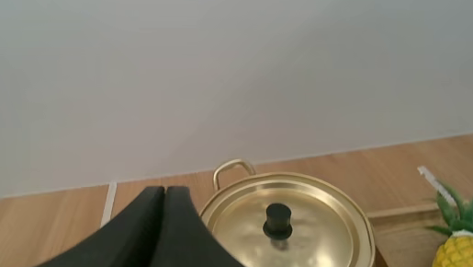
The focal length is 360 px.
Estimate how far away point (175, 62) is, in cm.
46.1
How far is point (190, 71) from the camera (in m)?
0.470
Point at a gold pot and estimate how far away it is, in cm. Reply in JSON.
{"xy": [309, 242], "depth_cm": 31.1}
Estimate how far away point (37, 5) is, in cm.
40.8
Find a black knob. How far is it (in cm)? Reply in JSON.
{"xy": [276, 227], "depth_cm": 31.5}
